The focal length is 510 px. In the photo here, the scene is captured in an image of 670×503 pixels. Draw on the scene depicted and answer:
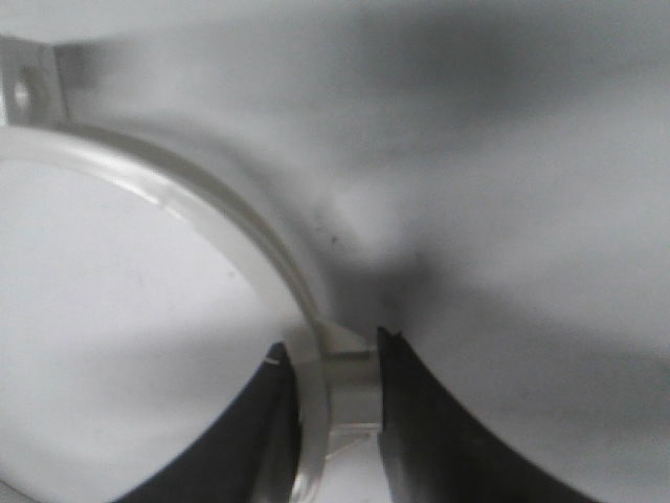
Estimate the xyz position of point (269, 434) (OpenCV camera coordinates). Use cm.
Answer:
(-0.9, 2.9, 7.8)

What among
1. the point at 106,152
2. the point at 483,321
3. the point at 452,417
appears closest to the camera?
the point at 452,417

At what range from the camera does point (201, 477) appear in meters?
0.067

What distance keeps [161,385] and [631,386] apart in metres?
0.124

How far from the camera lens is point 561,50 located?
117 mm

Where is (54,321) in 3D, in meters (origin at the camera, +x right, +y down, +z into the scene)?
(-0.074, 0.022, 0.140)

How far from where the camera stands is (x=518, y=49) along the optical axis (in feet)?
0.385

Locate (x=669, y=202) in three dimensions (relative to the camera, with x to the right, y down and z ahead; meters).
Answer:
(0.080, -0.009, 0.123)

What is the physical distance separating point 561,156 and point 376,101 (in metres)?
0.045

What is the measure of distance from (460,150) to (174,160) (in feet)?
0.217

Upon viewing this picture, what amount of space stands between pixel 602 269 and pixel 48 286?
14.2 cm

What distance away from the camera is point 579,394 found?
0.443ft

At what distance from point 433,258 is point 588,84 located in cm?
5.3

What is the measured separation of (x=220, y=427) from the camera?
3.15 inches

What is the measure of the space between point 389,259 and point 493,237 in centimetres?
2.6

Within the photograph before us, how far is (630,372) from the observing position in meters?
0.133

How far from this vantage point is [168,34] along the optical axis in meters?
0.121

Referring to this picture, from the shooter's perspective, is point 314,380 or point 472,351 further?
point 472,351

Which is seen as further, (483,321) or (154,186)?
(483,321)

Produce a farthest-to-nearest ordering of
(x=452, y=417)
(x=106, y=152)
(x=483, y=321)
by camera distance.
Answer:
(x=483, y=321)
(x=106, y=152)
(x=452, y=417)

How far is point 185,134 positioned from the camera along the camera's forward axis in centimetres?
12.6

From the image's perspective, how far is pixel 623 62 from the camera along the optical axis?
0.117 meters

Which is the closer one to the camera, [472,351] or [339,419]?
[339,419]
